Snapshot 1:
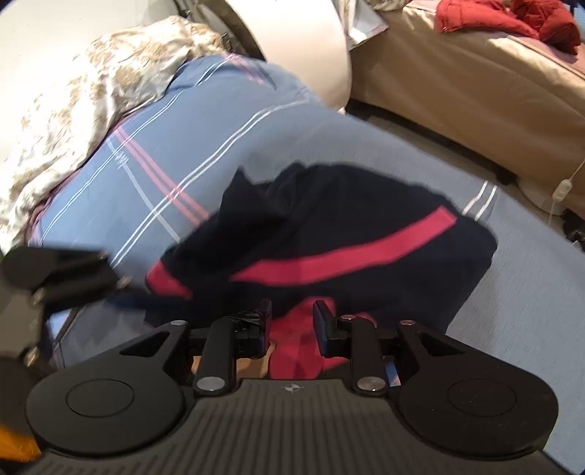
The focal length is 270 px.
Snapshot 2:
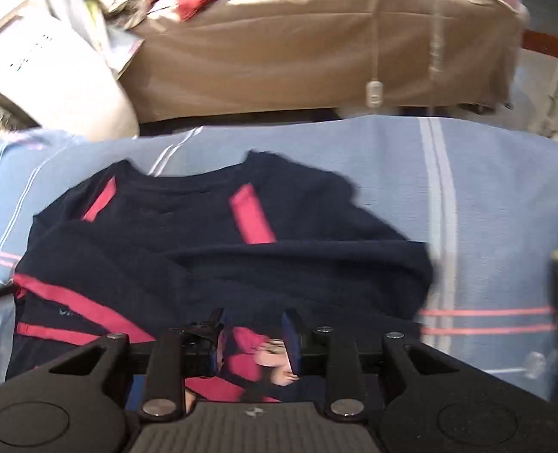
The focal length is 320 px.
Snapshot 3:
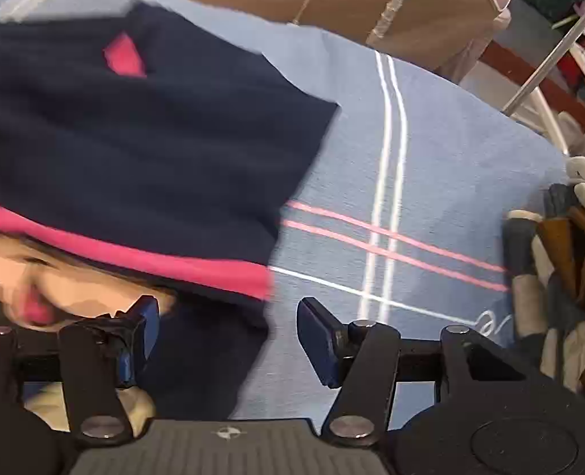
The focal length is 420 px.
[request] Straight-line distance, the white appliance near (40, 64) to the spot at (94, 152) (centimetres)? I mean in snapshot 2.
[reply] 58.6 cm
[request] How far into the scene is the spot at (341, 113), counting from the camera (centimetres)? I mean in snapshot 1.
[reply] 34.9 cm
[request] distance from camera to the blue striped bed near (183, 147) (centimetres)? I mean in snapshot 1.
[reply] 40.2 cm
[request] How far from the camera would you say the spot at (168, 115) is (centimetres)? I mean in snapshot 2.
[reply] 119.1 cm
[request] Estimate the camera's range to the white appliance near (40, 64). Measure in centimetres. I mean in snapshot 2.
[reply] 63.5 cm
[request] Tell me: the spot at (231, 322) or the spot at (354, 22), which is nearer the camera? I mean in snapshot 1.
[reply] The spot at (231, 322)
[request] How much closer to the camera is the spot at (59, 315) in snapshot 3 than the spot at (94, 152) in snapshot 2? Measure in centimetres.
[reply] 24.2 cm
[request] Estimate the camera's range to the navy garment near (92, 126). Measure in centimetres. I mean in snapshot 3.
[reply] 20.3 cm
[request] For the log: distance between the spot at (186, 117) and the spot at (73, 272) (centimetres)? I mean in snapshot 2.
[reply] 114.4 cm
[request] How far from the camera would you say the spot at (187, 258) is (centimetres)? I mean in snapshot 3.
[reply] 19.5 cm
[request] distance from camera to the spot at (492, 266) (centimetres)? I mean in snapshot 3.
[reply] 27.7 cm
